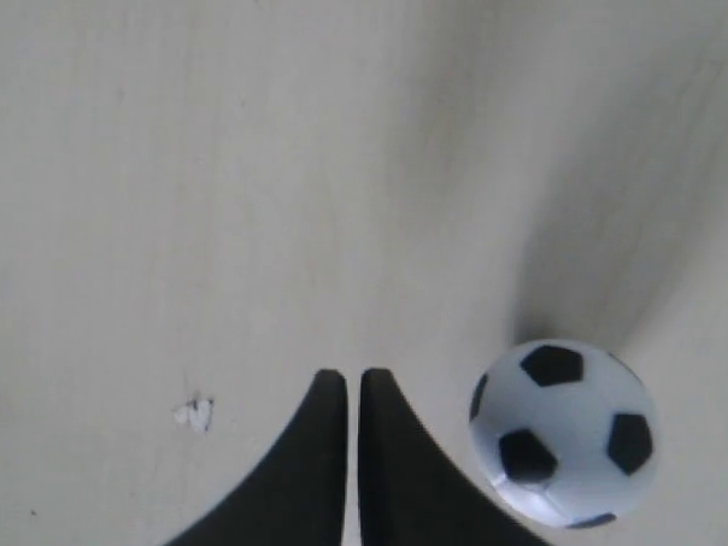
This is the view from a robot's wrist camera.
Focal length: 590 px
How far from the camera would you say the spot at (597,54) is? A rough figure will do. Reply in plain English. The spot at (597,54) sits about 11 cm away.
How far from the camera would you say the spot at (380,532) is? A rough figure will do. Reply in plain English. The spot at (380,532) sits about 7 cm away.
How far from the camera would you say the spot at (89,139) is? A rough figure will do. Reply in plain English. The spot at (89,139) sits about 13 cm away.
How far from the camera would you say the spot at (232,82) is? A rough figure will do. Reply in plain English. The spot at (232,82) sits about 12 cm away.
How far from the camera would you say the spot at (27,509) is? A rough figure will do. Reply in plain English. The spot at (27,509) sits about 18 cm away.
How far from the camera would you say the spot at (400,365) is? A rough figure will do. Reply in plain English. The spot at (400,365) sits about 14 cm away.
Has the spot at (333,458) got more than 4 cm of space between it and the camera? True or false? True
